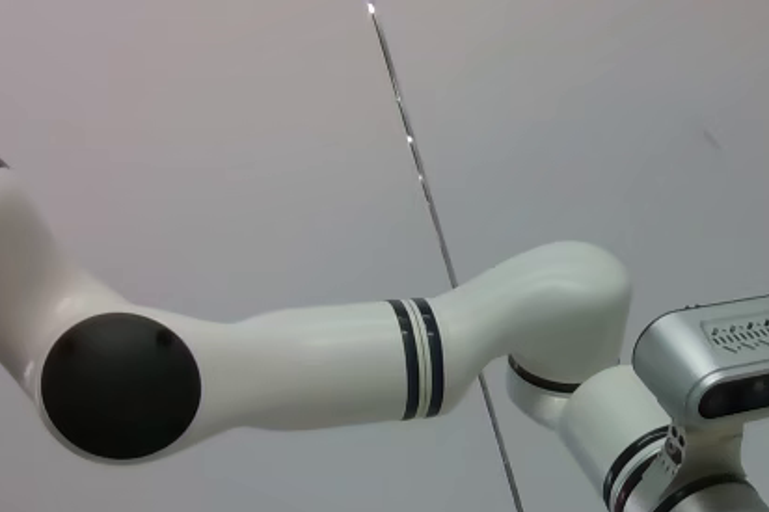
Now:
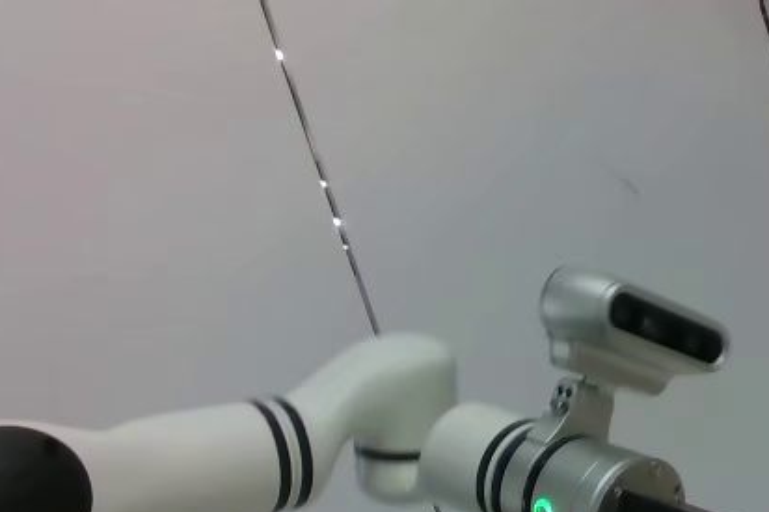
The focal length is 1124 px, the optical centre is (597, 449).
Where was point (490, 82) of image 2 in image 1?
[577, 29]
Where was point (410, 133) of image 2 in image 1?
[496, 77]
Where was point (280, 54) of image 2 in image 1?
out of view
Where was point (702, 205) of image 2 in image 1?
out of view
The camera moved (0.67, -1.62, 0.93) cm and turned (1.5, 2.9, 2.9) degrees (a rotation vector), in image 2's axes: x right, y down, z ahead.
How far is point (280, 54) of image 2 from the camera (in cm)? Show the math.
In image 1: out of view, so can't triangulate
Depth by eye ≈ 86.5 cm
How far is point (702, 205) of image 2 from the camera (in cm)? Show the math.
In image 1: out of view, so can't triangulate
Depth by eye ≈ 95.8 cm
